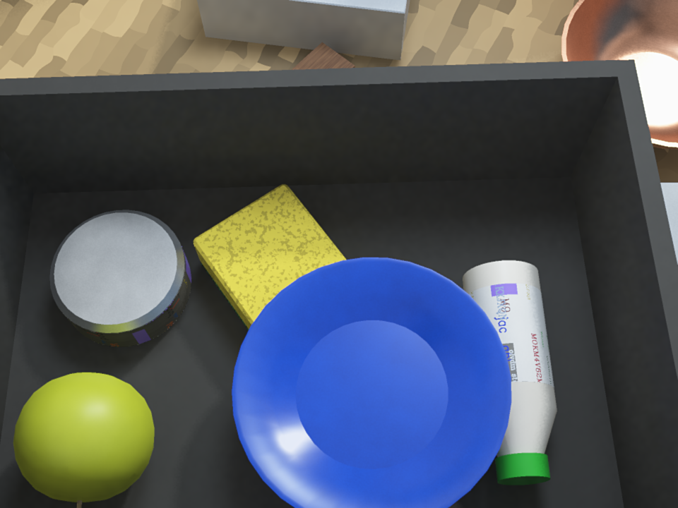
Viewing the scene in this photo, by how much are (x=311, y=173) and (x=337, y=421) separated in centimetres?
18.0

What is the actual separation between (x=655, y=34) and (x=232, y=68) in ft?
1.050

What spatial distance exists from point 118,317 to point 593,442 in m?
0.301

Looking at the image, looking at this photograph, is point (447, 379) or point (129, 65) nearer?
point (447, 379)

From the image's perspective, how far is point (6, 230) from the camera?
553 millimetres

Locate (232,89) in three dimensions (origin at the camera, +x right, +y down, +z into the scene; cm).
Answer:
(-6.2, -9.5, 50.0)

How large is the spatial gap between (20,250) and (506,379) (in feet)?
1.078

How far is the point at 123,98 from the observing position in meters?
0.505

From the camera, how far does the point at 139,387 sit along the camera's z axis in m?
0.546

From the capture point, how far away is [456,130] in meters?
0.547

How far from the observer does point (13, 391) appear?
546mm

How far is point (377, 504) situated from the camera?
1.520ft

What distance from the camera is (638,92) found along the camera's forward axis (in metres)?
0.495

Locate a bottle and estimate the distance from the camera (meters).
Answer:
(527, 362), 0.501 meters

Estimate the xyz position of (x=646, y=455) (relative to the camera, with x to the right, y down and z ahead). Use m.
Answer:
(0.168, 0.110, 0.471)

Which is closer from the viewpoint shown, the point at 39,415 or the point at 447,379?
the point at 39,415

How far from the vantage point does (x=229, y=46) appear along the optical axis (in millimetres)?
660

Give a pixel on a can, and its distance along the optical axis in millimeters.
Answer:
(121, 278), 539 millimeters

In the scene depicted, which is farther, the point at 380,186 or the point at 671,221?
the point at 380,186
